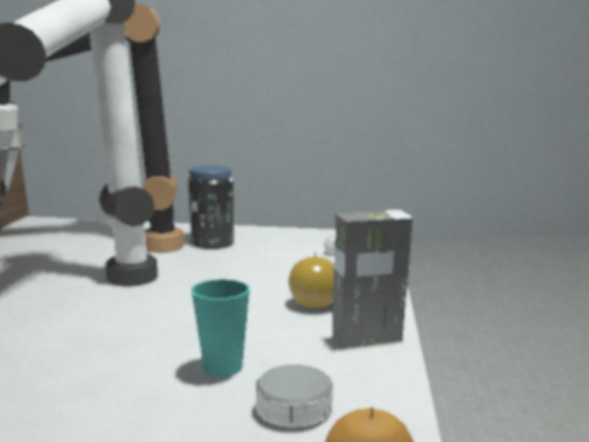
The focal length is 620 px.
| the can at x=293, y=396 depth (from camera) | 628 mm |
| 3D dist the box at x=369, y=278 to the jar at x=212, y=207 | 493 mm |
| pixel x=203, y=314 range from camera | 713 mm |
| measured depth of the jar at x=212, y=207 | 1207 mm |
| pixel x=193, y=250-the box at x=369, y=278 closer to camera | the box at x=369, y=278 |
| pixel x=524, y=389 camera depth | 1978 mm |
